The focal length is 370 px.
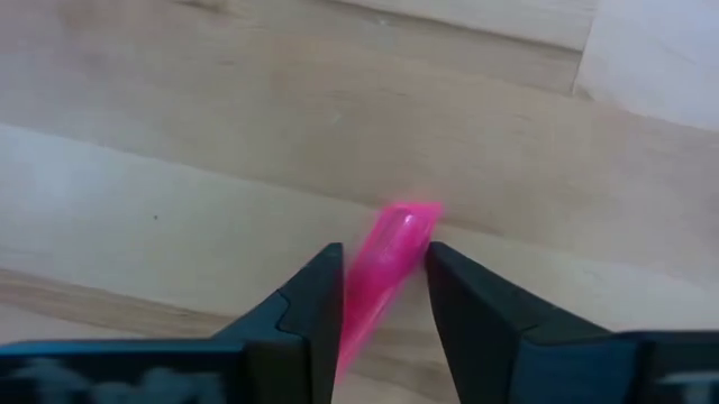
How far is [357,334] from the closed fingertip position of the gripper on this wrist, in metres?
0.027

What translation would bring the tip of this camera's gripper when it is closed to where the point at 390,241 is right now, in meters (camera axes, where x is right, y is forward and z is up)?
(-0.001, 0.001, 0.006)

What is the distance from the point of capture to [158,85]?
105 millimetres

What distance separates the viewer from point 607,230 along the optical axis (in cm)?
11.1

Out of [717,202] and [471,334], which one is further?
[717,202]

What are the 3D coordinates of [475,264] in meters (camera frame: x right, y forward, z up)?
(0.029, 0.090, -0.016)

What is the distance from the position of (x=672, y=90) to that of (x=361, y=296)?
0.359ft

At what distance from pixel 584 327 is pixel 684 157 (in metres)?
0.082

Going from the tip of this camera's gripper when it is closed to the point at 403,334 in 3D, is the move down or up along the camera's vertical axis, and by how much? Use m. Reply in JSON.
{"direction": "down", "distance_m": 0.025}

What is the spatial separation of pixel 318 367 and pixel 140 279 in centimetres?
7.7

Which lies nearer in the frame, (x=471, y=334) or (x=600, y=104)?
(x=471, y=334)

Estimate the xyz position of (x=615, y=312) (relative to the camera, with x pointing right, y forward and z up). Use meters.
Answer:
(0.082, 0.115, -0.036)

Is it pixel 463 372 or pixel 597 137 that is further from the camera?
pixel 597 137

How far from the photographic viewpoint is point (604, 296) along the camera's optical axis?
0.375 ft

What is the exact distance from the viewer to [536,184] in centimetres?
10.9

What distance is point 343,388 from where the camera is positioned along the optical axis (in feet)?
0.391

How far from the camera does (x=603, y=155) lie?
108 millimetres

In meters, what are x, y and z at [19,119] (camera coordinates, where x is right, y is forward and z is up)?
(-0.099, 0.107, 0.023)

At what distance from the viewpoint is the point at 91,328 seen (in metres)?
0.116

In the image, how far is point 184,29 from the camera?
10.3 cm

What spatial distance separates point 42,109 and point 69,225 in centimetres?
3.5

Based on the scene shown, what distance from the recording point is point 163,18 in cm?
10.3

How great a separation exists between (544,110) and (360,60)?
0.056 m

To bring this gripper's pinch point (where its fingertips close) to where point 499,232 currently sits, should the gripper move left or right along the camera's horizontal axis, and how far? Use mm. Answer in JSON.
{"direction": "right", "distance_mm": 33}

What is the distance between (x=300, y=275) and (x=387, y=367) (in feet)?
0.187
